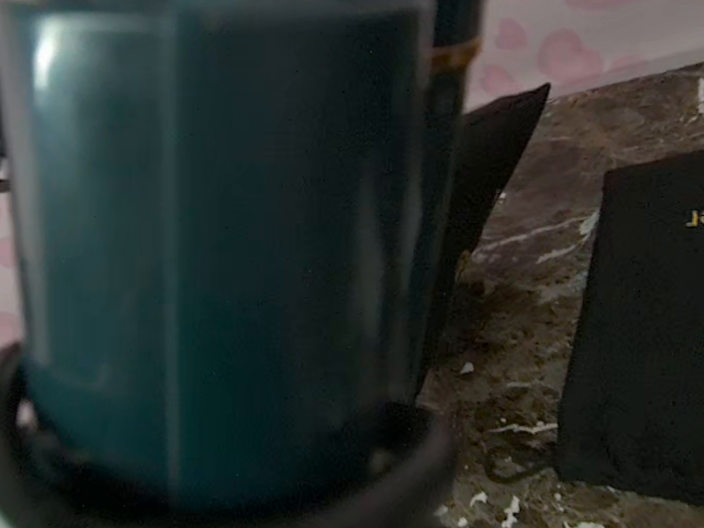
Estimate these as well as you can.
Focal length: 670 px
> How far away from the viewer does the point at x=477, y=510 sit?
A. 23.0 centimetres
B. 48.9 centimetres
B
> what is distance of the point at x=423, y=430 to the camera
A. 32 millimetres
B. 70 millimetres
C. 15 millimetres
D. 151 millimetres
B
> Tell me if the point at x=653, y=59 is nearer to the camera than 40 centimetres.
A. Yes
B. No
B
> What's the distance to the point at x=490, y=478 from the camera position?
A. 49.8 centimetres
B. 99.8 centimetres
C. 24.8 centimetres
A
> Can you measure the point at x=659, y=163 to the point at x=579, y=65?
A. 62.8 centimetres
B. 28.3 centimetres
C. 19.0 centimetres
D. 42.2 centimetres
C
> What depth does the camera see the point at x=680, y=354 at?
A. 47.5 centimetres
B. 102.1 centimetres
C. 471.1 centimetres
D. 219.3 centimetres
A
